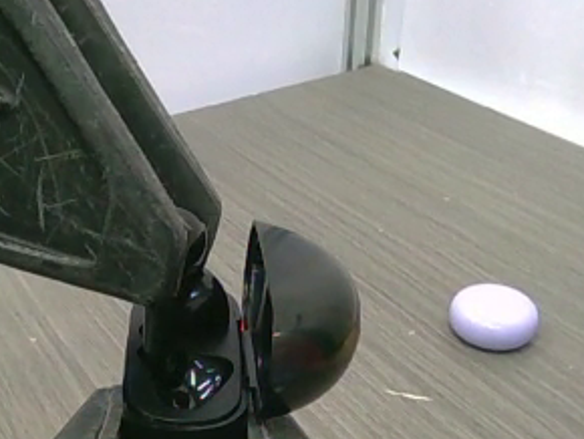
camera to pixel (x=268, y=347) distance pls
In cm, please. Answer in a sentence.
In this image, the depth of pixel (x=268, y=347) is roughly 11.7 cm.
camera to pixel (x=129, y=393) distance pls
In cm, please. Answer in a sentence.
In this image, the depth of pixel (x=129, y=393) is roughly 12.1 cm.
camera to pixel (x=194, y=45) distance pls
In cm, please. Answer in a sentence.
In this image, the depth of pixel (x=194, y=45) is roughly 81.6 cm.
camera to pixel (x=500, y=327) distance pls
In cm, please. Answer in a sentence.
In this image, the depth of pixel (x=500, y=327) is roughly 45.2 cm.
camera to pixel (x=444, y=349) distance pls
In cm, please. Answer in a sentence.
In this image, the depth of pixel (x=444, y=349) is roughly 46.0 cm.
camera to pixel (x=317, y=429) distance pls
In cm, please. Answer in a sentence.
In this image, the depth of pixel (x=317, y=429) is roughly 39.9 cm.
